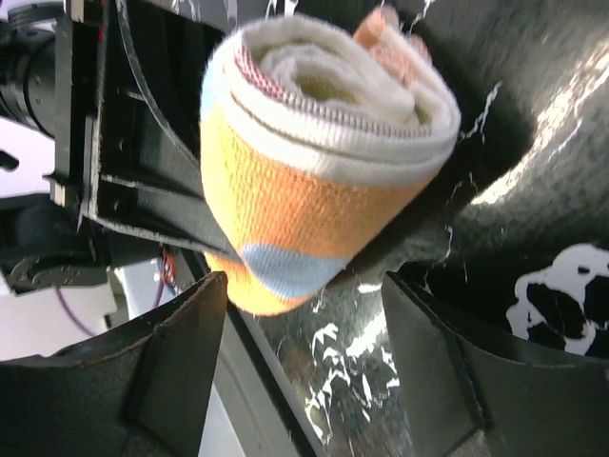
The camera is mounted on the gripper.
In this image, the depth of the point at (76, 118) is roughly 6.5 inches.
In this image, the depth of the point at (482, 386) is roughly 2.6 inches.
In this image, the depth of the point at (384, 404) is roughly 6.8 inches.
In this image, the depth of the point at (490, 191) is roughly 4.3 inches.
